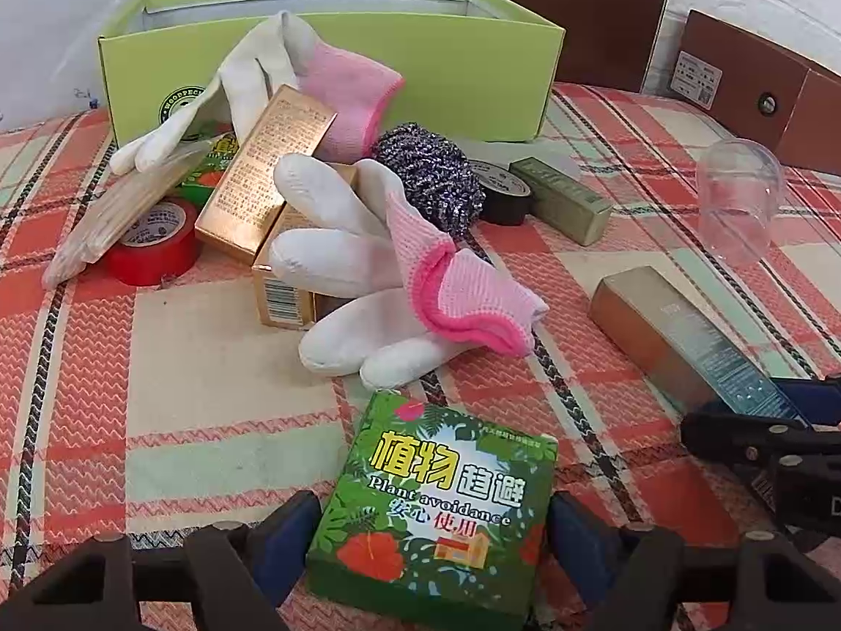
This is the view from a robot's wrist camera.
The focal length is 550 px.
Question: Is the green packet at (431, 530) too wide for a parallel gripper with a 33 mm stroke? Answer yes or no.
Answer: yes

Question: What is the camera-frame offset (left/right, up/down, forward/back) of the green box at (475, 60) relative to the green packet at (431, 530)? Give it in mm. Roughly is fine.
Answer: right: 26 mm, up: 230 mm, forward: 157 mm

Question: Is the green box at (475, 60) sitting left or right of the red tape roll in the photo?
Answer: right

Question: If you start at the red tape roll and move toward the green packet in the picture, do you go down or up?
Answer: down

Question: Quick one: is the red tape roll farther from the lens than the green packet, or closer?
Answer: farther

